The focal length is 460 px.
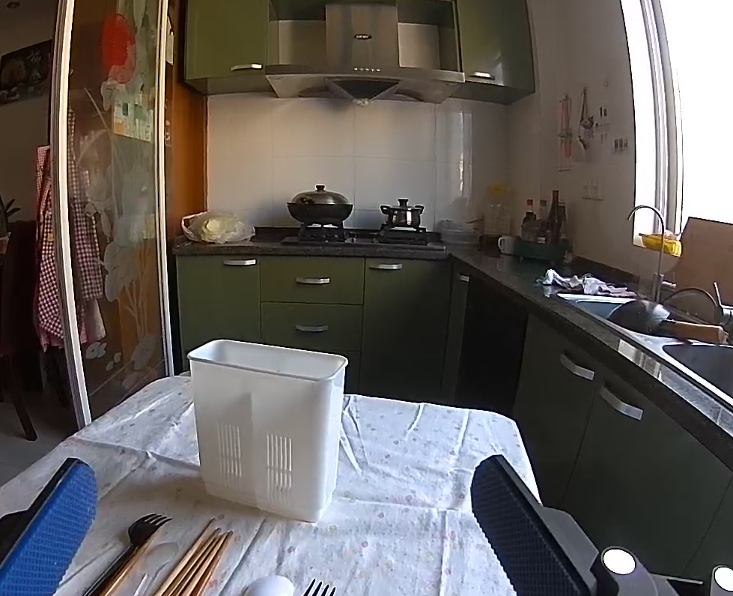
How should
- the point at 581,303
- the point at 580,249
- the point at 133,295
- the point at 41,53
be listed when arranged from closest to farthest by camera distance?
the point at 581,303, the point at 133,295, the point at 580,249, the point at 41,53

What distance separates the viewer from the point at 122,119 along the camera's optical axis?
1468 millimetres

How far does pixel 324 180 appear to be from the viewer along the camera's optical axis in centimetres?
252.3

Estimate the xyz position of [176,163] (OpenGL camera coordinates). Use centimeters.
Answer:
(-90.5, 68.2, -206.4)

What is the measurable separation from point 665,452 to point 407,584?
0.485 m

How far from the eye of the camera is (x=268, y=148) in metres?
2.467

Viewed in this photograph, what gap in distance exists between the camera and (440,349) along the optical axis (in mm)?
2191

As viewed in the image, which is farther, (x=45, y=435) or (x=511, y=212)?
(x=511, y=212)

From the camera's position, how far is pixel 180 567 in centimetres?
32.5

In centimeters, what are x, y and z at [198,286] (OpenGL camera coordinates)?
(-77.7, 5.9, -204.6)

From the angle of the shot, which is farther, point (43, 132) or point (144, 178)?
point (43, 132)

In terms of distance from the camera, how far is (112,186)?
1.439 meters

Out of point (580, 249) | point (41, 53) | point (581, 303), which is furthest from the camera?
point (41, 53)

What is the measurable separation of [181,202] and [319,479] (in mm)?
2044

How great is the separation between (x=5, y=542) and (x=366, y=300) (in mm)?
2052

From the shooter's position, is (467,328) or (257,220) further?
(257,220)

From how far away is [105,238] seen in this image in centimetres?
139.9

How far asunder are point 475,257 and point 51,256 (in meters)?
1.721

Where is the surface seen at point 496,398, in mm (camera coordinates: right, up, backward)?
(430, -314, -1441)

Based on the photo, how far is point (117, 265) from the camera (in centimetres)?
148.7

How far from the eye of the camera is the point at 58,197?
1.070m

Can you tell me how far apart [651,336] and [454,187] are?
182.4 centimetres

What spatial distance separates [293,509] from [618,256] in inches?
65.03
